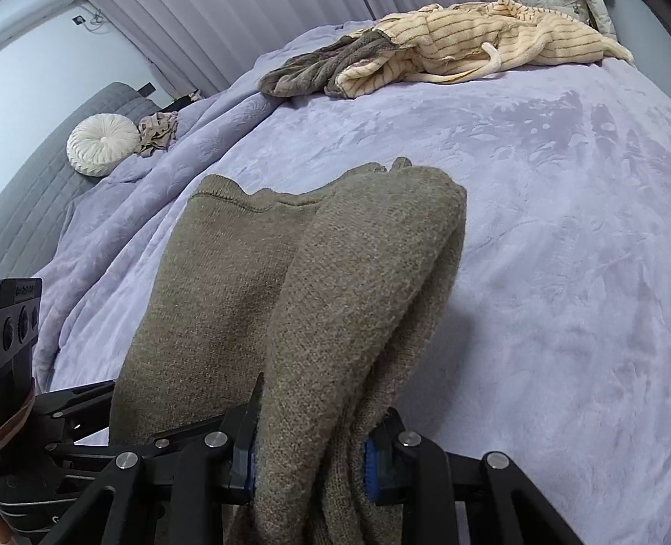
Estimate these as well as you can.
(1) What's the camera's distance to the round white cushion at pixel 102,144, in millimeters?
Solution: 960mm.
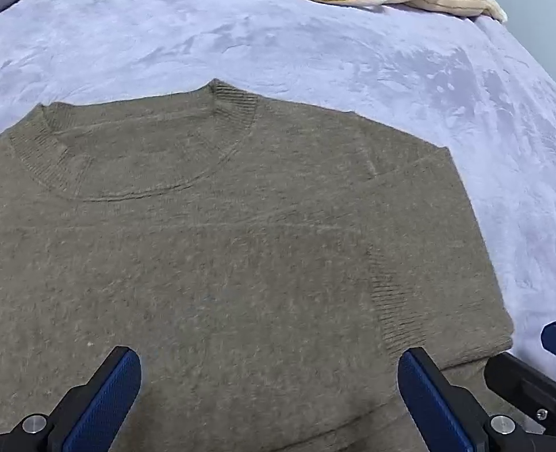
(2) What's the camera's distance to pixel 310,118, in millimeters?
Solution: 254mm.
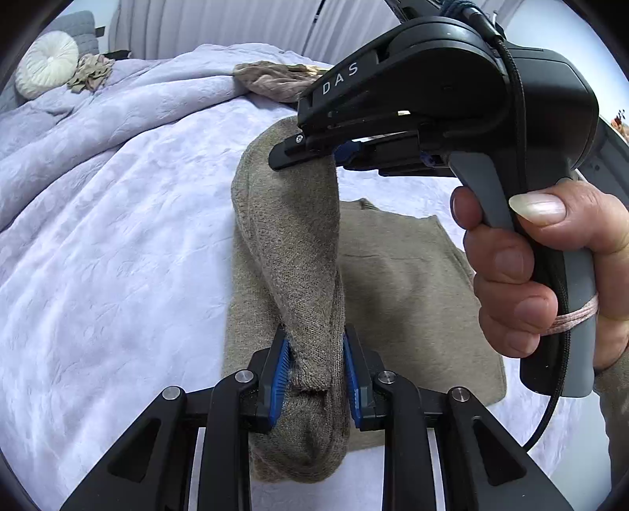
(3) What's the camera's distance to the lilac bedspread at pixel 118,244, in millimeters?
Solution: 212mm.
